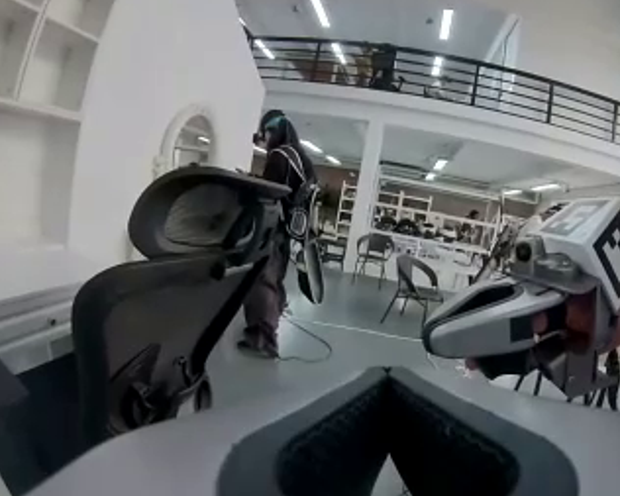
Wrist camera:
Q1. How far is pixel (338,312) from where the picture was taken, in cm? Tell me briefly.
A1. The z-distance from the camera to pixel (338,312) is 293.7 centimetres.

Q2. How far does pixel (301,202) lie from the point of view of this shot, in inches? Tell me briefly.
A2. In this image, the depth of pixel (301,202) is roughly 72.3 inches.

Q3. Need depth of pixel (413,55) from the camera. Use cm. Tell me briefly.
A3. Pixel (413,55) is at a depth of 412.1 centimetres.

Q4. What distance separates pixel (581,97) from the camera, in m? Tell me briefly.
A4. Pixel (581,97) lies at roughly 3.123 metres from the camera.

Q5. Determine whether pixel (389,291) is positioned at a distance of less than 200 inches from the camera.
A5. yes

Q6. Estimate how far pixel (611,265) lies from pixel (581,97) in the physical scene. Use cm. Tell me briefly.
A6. Between pixel (581,97) and pixel (611,265), the distance is 562.7 centimetres.

